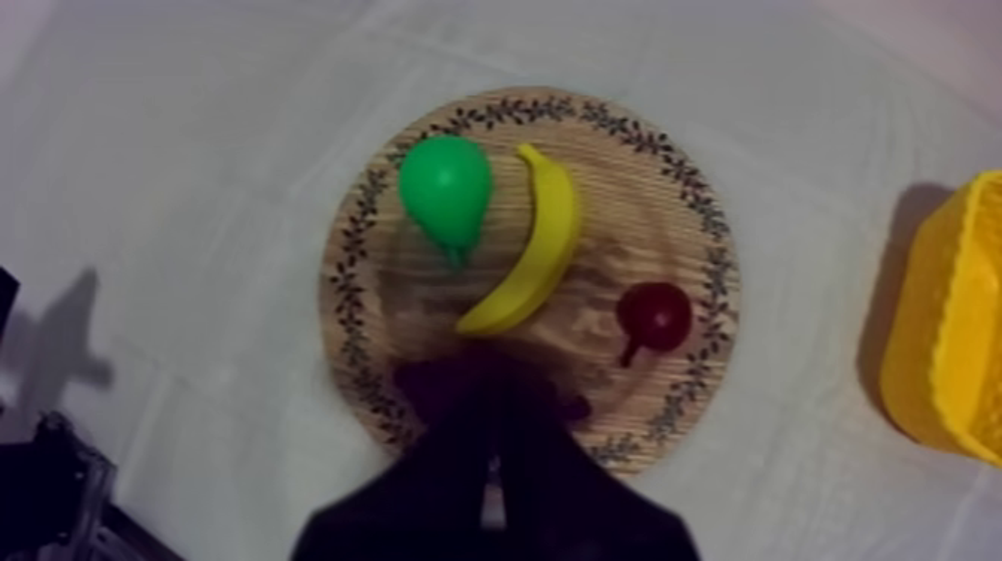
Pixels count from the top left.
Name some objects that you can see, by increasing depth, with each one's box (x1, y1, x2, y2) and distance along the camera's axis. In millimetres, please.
- yellow plastic basket: [880, 172, 1002, 467], 298 mm
- dark purple object: [394, 345, 592, 425], 367 mm
- dark red cherry: [616, 282, 692, 367], 372 mm
- yellow banana: [456, 143, 582, 337], 387 mm
- round wooden plate: [319, 87, 740, 476], 413 mm

